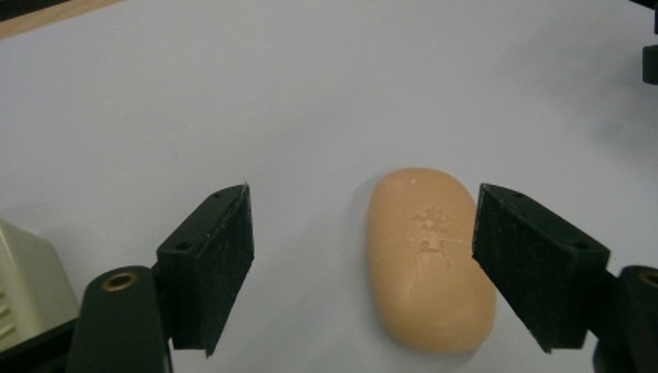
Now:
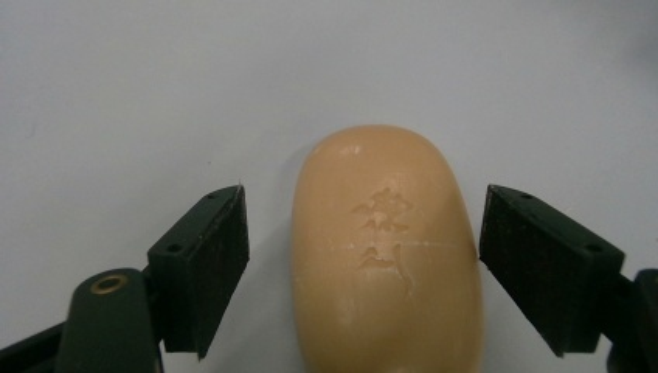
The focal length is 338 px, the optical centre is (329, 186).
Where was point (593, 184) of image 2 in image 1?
[571, 217]
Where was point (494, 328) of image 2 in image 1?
[502, 308]
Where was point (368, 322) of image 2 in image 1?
[424, 285]
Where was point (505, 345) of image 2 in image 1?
[510, 319]
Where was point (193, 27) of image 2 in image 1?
[285, 91]
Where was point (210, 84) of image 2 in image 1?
[300, 132]
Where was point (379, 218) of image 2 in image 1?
[429, 224]
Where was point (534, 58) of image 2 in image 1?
[529, 129]
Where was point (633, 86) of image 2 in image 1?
[599, 153]
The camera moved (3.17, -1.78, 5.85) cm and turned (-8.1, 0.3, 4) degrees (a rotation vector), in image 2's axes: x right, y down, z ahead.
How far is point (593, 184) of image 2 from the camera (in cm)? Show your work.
Match in image 1: (571, 217)
Lens distortion: small
With the camera's turn undone = (571, 217) rotated by (8.1, -0.3, -4) degrees = (568, 152)
Disparity in y = 152 − 184 = -32 px
Pixels from centre = 152 − 186 = -34 px
Depth = (focal length × move down − pixels from centre × move ahead) ÷ disparity = (338 × (-1.78) − (-34) × 5.85) ÷ (-32) = (-601.64 − (-198.9)) ÷ (-32) = -402.74 ÷ (-32) = 12.6 cm
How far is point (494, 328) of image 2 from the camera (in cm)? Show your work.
Match in image 1: (502, 308)
Lens distortion: small
With the camera's turn undone = (502, 308) rotated by (8.1, -0.3, -4) degrees = (500, 244)
Disparity in y = 244 − 328 = -84 px
Pixels from centre = 244 − 186 = 58 px
Depth = (focal length × move down − pixels from centre × move ahead) ÷ disparity = (338 × (-1.78) − 58 × 5.85) ÷ (-84) = (-601.64 − 339.3) ÷ (-84) = -940.94 ÷ (-84) = 11.2 cm
